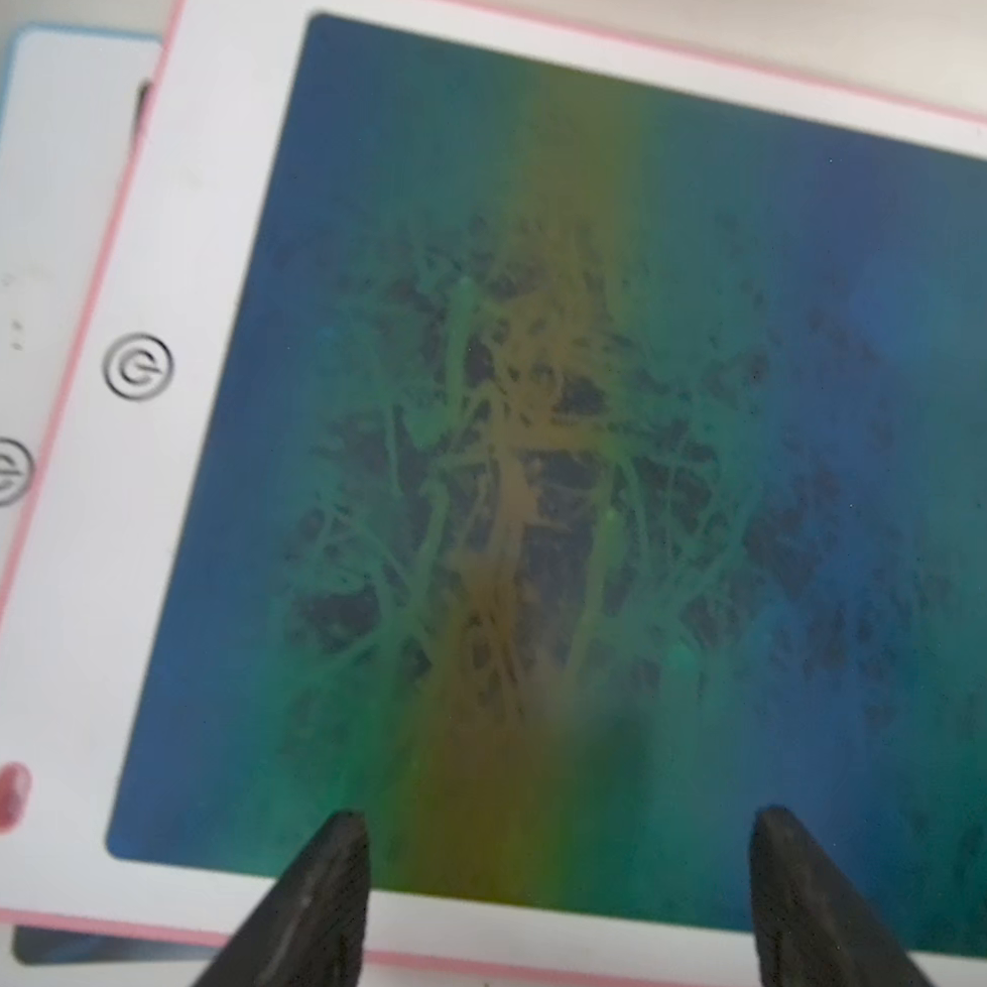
sideways offset of the card at x=637, y=486 from fingertips: 1.5 centimetres to the right
Tool tip up/down in camera frame to the card at x=637, y=486: up
fingertip plane to the card at x=637, y=486: 5.9 centimetres
